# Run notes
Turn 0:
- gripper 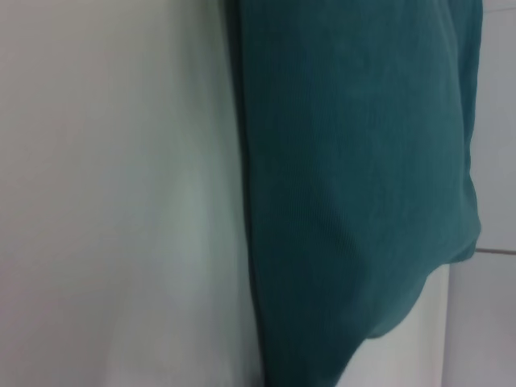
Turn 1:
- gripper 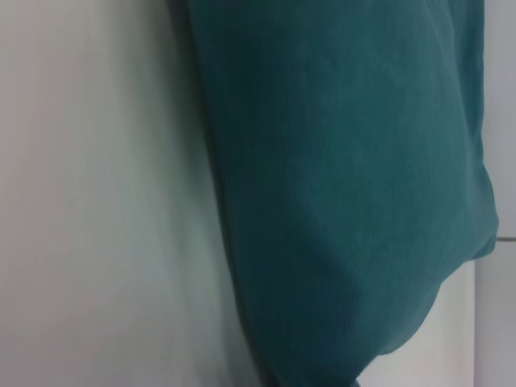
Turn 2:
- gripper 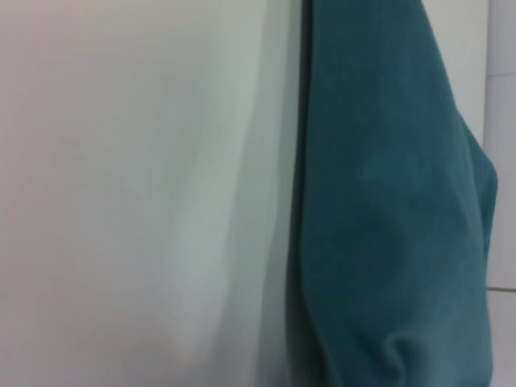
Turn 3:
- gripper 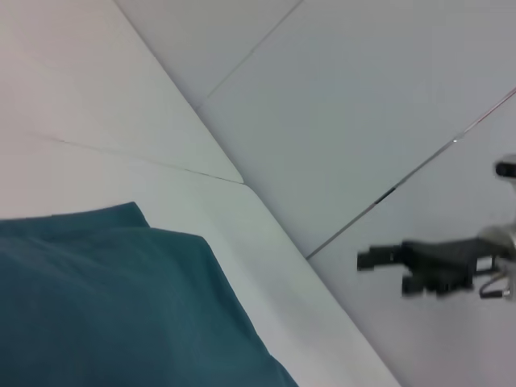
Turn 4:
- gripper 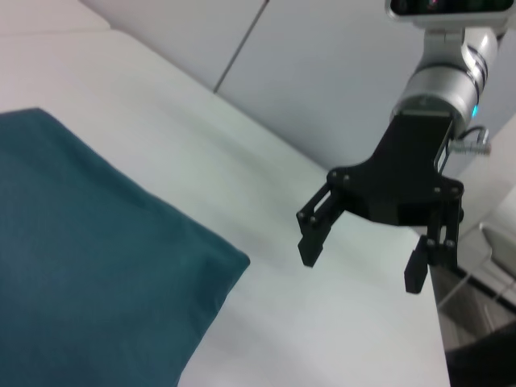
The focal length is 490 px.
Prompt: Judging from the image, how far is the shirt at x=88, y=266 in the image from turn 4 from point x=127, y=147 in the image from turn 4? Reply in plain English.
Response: Approximately 0.186 metres.

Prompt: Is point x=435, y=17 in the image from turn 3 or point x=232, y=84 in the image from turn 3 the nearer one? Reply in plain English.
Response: Point x=435, y=17 in the image from turn 3, I think.

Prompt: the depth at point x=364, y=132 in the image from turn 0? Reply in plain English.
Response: That's 0.154 metres.

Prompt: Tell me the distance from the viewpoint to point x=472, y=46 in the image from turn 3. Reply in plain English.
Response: 0.770 metres, roughly.

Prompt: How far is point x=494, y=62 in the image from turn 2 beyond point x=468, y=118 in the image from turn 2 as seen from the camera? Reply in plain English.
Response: Roughly 0.203 metres.

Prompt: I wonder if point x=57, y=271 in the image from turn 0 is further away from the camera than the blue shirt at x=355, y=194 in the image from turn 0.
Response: no

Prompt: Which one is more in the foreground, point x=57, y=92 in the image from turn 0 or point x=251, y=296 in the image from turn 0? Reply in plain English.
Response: Point x=57, y=92 in the image from turn 0 is closest.

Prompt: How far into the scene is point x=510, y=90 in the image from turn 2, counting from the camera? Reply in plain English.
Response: 0.846 metres, roughly.

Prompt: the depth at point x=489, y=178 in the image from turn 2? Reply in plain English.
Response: It's about 0.372 metres away.

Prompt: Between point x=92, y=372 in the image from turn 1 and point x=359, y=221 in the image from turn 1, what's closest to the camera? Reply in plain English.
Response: Point x=92, y=372 in the image from turn 1 is the nearer one.

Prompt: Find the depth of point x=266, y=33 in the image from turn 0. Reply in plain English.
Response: That's 0.146 metres.

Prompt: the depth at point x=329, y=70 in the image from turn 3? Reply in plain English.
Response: 0.870 metres, roughly.

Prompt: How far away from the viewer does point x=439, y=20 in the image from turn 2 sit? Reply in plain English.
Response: 0.502 metres or so.

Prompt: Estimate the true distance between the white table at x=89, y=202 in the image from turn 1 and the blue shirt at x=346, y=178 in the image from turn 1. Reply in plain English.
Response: Roughly 0.072 metres in a straight line.

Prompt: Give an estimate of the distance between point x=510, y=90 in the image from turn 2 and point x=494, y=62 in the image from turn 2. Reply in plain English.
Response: Close to 0.068 metres.

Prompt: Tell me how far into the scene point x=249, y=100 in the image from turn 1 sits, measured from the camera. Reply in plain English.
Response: Around 0.135 metres.

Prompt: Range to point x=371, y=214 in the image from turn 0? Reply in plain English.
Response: Maybe 0.164 metres.

